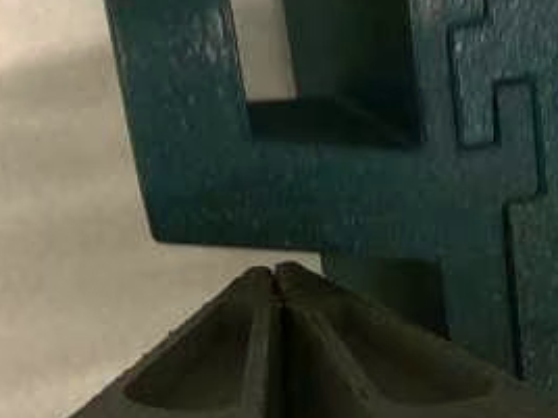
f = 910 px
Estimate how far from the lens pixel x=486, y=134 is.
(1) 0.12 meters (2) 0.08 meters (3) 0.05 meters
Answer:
1
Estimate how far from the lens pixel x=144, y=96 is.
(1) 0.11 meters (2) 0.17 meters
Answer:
1
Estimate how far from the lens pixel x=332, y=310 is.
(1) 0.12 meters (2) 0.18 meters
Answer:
1
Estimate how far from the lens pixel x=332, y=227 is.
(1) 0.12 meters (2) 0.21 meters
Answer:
1
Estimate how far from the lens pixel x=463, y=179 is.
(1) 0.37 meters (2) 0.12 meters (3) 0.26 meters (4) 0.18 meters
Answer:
2
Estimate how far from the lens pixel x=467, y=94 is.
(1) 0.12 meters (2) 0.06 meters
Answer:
1
